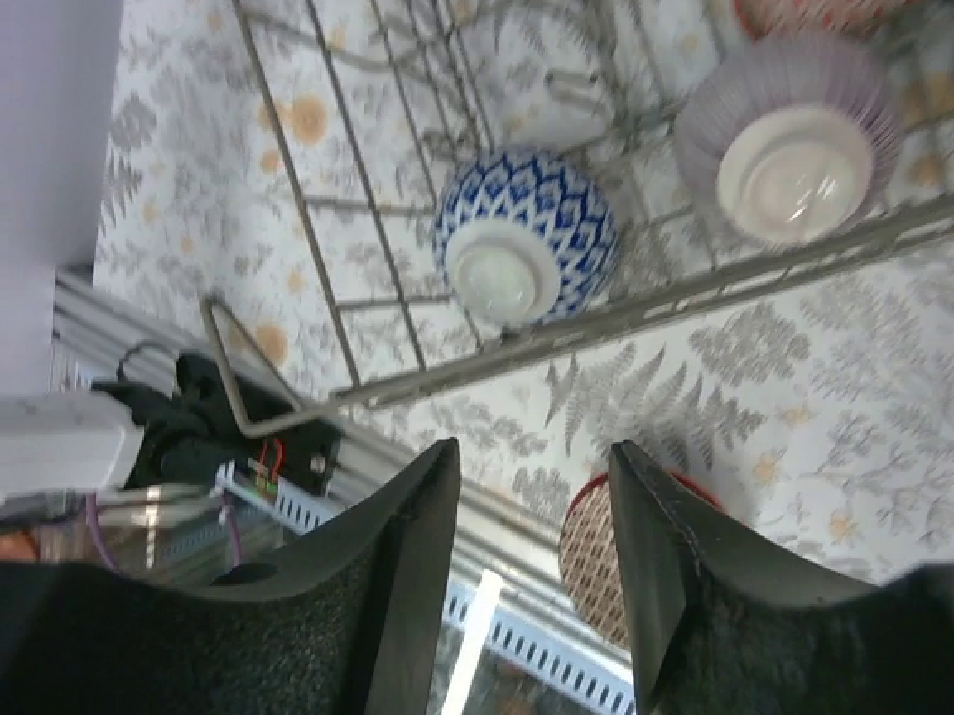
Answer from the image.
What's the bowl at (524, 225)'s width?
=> Best guess: 0.107 meters.
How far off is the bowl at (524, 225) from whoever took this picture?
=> It's 0.351 meters away.
